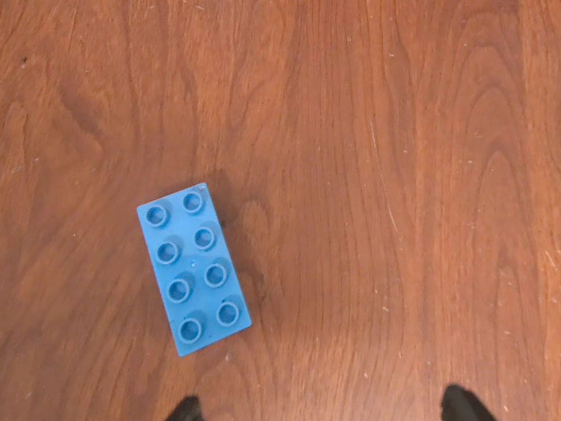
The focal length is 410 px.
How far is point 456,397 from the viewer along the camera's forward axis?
0.294ft

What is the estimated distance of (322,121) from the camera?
21.6cm

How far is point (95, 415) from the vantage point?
0.196m

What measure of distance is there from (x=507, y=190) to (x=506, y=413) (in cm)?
10.2

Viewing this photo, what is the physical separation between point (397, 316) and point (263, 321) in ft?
0.211

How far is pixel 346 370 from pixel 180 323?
78 millimetres

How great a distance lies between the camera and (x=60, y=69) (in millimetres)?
221

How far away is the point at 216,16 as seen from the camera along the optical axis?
0.225 meters

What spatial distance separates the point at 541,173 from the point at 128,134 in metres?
0.219

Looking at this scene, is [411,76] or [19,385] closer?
[19,385]

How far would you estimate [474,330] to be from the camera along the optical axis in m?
0.198

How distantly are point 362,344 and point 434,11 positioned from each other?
17.8 cm

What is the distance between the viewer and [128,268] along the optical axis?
20.6 cm

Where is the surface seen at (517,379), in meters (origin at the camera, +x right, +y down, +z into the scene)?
(0.115, 0.076, 0.195)

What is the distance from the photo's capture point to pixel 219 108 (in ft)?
0.712

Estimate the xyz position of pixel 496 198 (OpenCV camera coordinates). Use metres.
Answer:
(0.116, -0.006, 0.208)

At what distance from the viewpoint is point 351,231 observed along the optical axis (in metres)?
0.207

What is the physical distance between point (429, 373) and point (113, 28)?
0.750ft

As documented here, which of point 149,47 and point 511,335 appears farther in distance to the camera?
point 149,47

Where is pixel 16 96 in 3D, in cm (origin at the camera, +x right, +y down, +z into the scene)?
(-12.8, -5.4, 21.9)
